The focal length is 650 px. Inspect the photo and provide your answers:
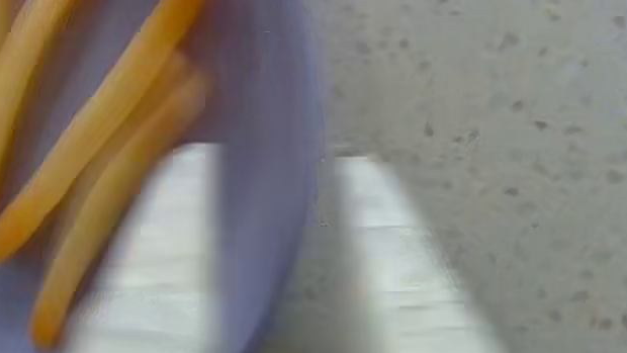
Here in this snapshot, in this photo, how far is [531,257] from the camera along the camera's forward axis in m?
0.159

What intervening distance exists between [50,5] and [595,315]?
0.146 m

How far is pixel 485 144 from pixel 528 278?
33 mm

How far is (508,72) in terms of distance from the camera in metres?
0.153

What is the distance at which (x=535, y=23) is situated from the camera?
0.151 meters

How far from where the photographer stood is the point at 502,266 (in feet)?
0.526

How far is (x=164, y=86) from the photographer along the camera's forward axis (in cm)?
14.6

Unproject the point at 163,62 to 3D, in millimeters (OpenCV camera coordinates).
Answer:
(-34, -26, 144)

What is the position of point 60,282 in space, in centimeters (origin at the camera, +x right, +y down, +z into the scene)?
(-6.5, 2.7, 15.9)

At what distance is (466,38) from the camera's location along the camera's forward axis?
0.500 ft

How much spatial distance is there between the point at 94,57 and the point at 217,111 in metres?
0.035

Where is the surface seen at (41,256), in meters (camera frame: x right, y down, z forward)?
(-0.072, 0.021, 0.163)

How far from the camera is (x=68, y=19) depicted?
0.151m

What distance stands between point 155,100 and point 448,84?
0.218 feet

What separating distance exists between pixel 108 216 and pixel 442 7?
0.297 feet

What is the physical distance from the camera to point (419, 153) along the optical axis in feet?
0.515

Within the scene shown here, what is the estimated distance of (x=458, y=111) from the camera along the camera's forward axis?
15.5 cm

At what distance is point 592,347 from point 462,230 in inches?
1.61
